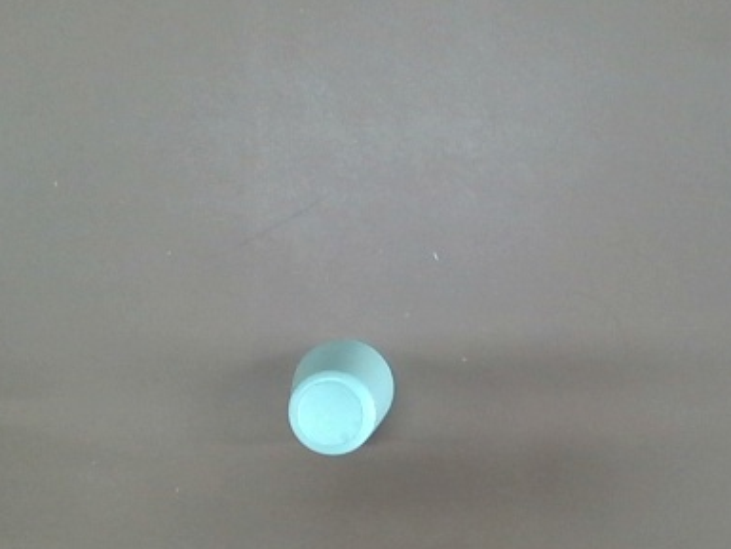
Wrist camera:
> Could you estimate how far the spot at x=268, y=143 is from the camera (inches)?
The camera is 21.5 in from the spot at x=268, y=143.
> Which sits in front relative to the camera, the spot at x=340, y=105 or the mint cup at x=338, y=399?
Closer: the mint cup at x=338, y=399
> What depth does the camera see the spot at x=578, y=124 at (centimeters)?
Roughly 52.9 cm.
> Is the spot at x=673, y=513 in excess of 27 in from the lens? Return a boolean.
false
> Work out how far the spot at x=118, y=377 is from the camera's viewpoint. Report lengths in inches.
It's 22.2 in away.
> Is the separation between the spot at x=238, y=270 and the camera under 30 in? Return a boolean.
true
